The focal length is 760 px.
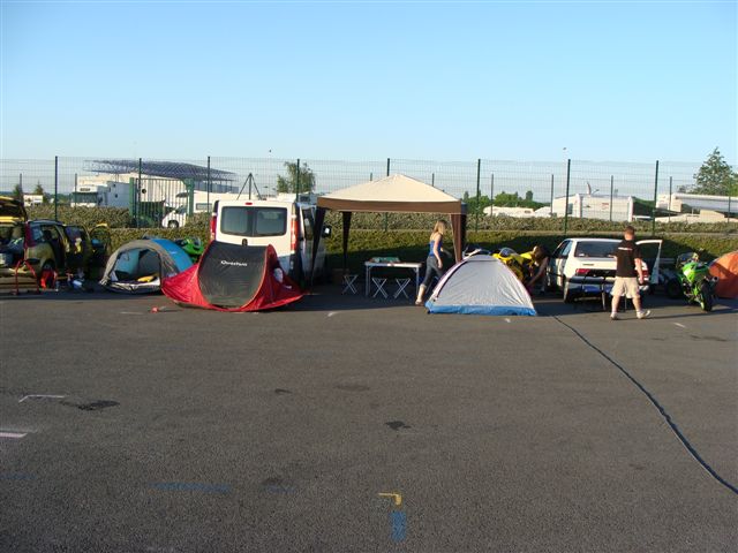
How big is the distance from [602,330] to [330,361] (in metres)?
5.38

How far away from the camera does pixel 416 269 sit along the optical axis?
16.8m

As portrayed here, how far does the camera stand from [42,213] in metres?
28.6

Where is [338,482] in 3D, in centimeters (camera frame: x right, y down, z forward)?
(-22, 145, 539)

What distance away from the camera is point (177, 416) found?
6906 millimetres

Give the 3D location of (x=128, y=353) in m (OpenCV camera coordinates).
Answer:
(-3.07, 0.98, 9.73)

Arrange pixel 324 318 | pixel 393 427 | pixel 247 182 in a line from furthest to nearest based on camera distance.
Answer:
pixel 247 182, pixel 324 318, pixel 393 427

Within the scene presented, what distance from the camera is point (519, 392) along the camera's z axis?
8.09 m

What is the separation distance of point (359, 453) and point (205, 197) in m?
25.7

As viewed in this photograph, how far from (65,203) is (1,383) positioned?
2308cm

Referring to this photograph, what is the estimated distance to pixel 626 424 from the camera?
6977 millimetres

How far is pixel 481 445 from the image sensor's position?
247 inches

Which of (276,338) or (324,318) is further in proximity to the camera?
(324,318)

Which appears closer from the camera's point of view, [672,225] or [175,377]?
[175,377]

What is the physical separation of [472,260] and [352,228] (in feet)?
37.2

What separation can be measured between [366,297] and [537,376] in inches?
325

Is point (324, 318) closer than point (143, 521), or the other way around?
point (143, 521)

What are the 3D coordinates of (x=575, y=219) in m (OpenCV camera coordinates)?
(7.18, -1.98, 26.45)

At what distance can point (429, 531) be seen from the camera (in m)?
4.62

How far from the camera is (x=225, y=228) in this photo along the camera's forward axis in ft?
54.5

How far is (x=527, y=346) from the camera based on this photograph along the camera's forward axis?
10.9 metres

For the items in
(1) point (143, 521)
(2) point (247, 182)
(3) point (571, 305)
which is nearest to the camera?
(1) point (143, 521)

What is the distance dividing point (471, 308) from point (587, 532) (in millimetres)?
9578
